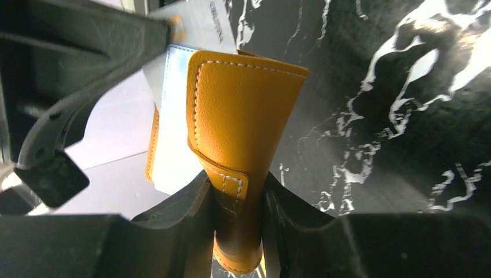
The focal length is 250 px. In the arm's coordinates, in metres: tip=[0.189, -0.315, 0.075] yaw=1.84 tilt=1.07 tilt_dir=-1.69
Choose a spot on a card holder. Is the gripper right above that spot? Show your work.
Card holder: at (244, 86)
Where the gripper would land: (313, 143)
Error right in the picture ~ 0.034 m (as if seen from straight overhead; perspective puts the point's pixel left of the landing spot)
Error up in the picture ~ 0.064 m
Picture right, in the arm's axes = (cos(yaw), sin(yaw)) = (cos(1.84), sin(1.84)) = (-0.266, 0.964)
Picture up, in the arm's axes = (-sin(yaw), cos(yaw)) = (-0.964, -0.266)
Move = error right * picture right + error up * picture up = 0.034 * (-0.266, 0.964) + 0.064 * (-0.964, -0.266) = (-0.071, 0.016) m
Target = tip + move = (0.189, -0.315) + (-0.071, 0.016) = (0.118, -0.299) m
Distance to move = sqrt((-0.071)**2 + 0.016**2) = 0.073 m
Lined up (within 0.02 m)? 0.073 >= 0.02, so no
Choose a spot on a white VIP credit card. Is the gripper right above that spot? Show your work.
White VIP credit card: at (197, 17)
Where the gripper would land: (313, 143)
Error right in the picture ~ -0.022 m
Error up in the picture ~ 0.082 m
Picture right, in the arm's axes = (cos(yaw), sin(yaw)) = (cos(1.84), sin(1.84)) = (-0.266, 0.964)
Picture up, in the arm's axes = (-sin(yaw), cos(yaw)) = (-0.964, -0.266)
Move = error right * picture right + error up * picture up = -0.022 * (-0.266, 0.964) + 0.082 * (-0.964, -0.266) = (-0.073, -0.043) m
Target = tip + move = (0.189, -0.315) + (-0.073, -0.043) = (0.116, -0.358) m
Distance to move = sqrt((-0.073)**2 + (-0.043)**2) = 0.085 m
Lined up (within 0.02 m)? 0.085 >= 0.02, so no
